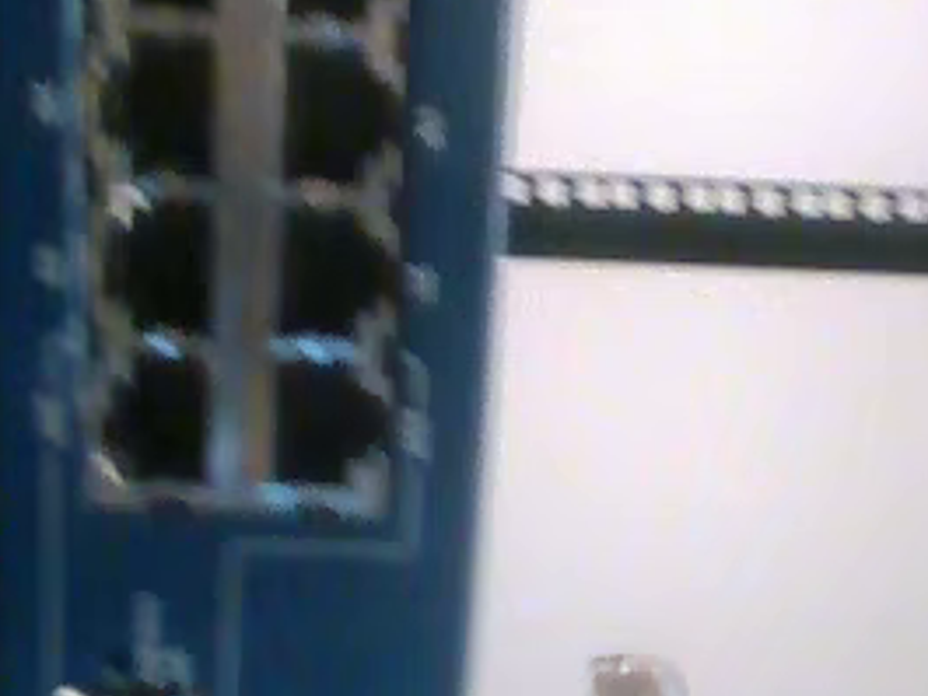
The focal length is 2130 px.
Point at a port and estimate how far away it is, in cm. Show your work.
Pixel: (344, 113)
Opposite edges: (337, 179), (345, 50)
Size in the image = √((345 - 337)² + (179 - 50)²) = 129 px
True size ≈ 1.1 cm
Depth = focal length · true size / size in the image = 2130 · 1.1 / 129 = 18.2 cm
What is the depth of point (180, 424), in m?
0.189
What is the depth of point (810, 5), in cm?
313.3
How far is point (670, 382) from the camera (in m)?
2.733
